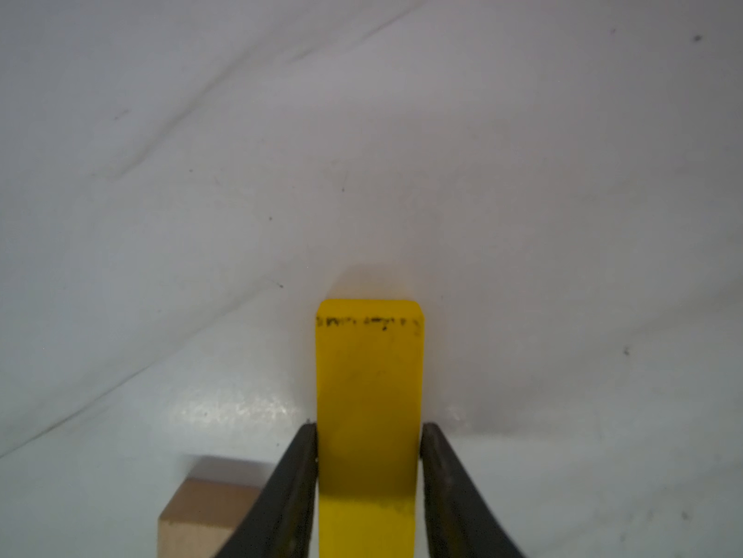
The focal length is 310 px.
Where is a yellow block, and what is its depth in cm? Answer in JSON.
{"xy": [369, 334], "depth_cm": 8.0}
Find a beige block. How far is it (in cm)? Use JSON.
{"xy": [205, 510], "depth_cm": 9.8}
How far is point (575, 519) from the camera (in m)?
0.110
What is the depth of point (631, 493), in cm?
10.8
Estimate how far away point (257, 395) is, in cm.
10.2
